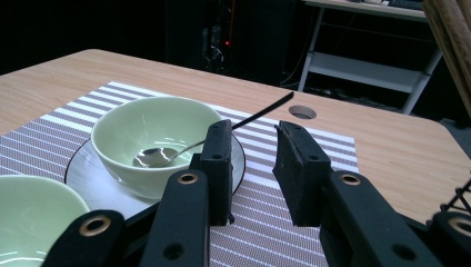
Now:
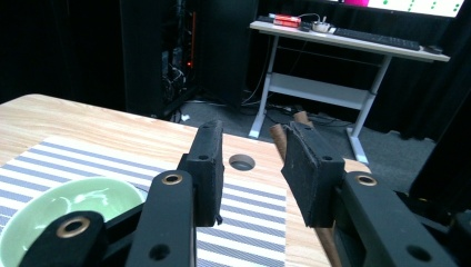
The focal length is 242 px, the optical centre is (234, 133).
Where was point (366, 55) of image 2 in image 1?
[422, 31]
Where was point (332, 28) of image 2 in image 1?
[385, 1]
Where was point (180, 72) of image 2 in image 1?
[218, 51]
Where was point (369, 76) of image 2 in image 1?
[424, 55]
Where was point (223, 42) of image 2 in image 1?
[264, 19]
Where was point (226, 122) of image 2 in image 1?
hidden
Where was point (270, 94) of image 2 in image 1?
[310, 74]
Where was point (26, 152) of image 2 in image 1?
[93, 92]
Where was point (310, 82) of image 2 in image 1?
[355, 62]
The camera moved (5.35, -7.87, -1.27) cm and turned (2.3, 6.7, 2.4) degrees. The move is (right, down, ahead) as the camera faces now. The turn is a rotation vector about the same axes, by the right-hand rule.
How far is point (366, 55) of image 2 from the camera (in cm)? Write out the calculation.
Match in image 1: (422, 31)
Lens distortion: small
Without the rotation = (422, 31) rotated by (-2.3, -6.7, -2.4) degrees = (374, 43)
Disparity in y = 43 − 55 = -12 px
Pixels from centre = 43 − 133 = -90 px
Depth = (focal length × move down − pixels from centre × move ahead) / disparity = (242 × (-7.87) − (-90) × (-1.27)) / (-12) = (-1904.54 − 114.3) / (-12) = -2018.84 / (-12) = 168.2 cm
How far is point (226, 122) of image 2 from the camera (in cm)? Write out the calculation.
Match in image 1: hidden, so can't triangulate
Depth ≈ 182.8 cm
